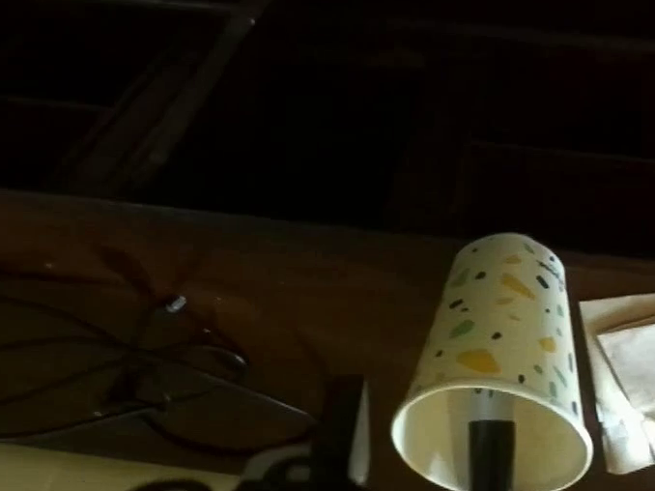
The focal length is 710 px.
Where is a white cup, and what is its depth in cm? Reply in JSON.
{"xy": [500, 330], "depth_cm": 30.5}
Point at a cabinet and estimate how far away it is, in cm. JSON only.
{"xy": [349, 294], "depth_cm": 42.0}
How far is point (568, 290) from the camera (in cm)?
38.4
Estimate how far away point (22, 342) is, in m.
0.493
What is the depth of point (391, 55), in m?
0.570
